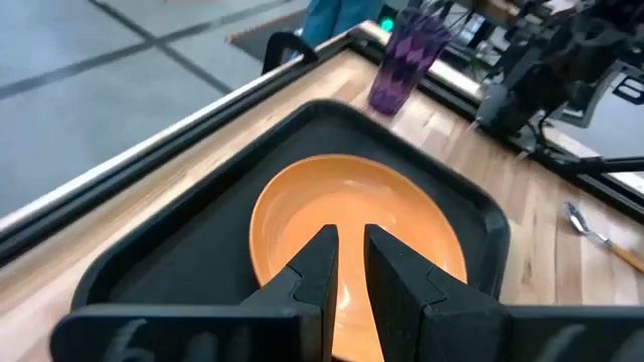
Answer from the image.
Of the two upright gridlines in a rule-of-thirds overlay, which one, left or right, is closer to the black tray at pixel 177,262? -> left
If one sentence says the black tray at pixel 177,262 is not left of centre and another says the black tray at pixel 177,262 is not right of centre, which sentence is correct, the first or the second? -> the second
